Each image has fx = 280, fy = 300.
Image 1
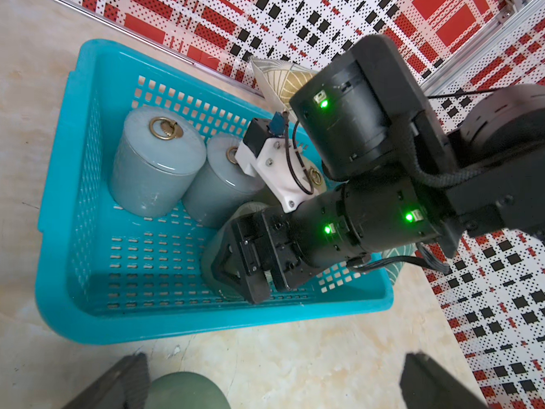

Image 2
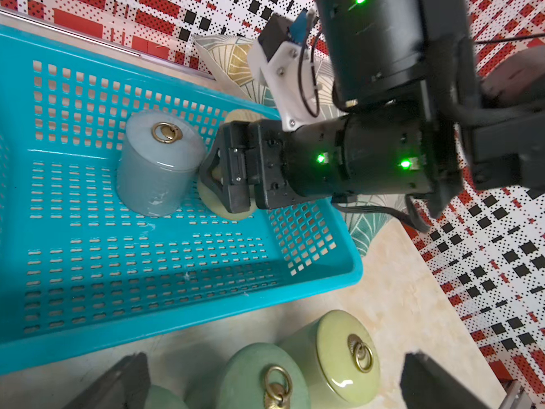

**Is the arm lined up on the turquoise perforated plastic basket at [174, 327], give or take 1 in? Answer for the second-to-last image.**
No

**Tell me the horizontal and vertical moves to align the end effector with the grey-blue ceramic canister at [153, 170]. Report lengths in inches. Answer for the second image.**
Left: 4.6 in, up: 0.0 in

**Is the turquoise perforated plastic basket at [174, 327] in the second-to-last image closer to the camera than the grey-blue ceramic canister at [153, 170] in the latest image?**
Yes

